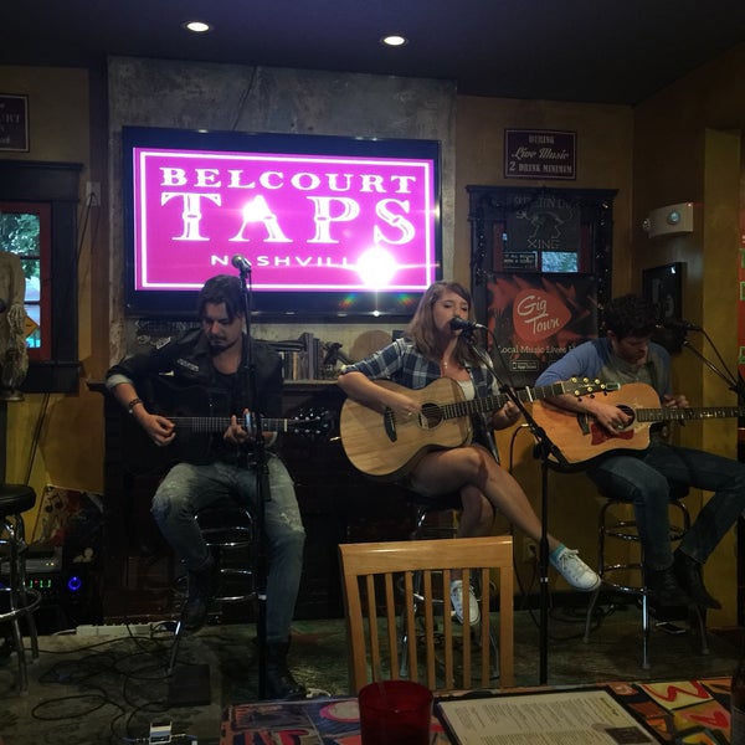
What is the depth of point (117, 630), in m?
3.21
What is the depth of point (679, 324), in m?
2.84
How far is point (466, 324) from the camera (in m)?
2.41
